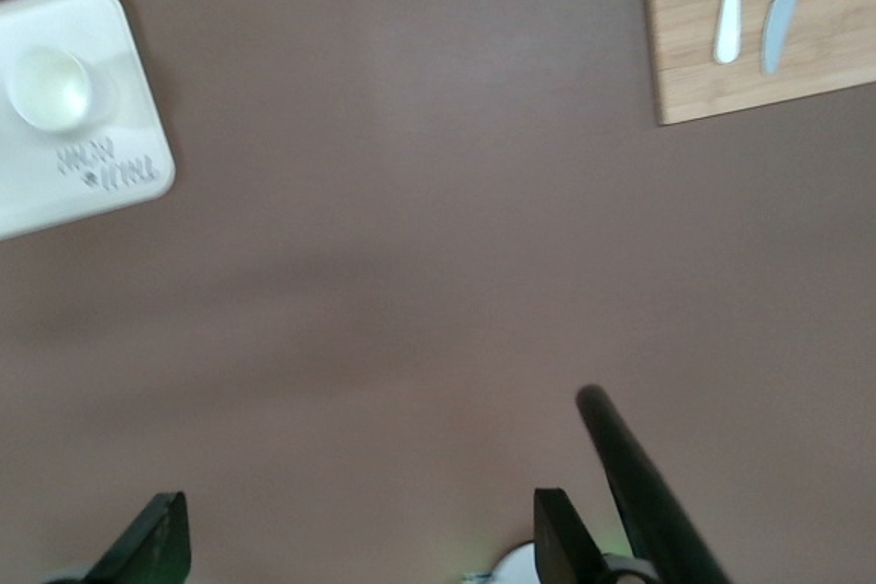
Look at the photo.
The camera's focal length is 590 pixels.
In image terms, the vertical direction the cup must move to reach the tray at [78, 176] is down.
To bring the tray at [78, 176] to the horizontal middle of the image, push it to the right.
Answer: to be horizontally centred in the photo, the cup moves right.
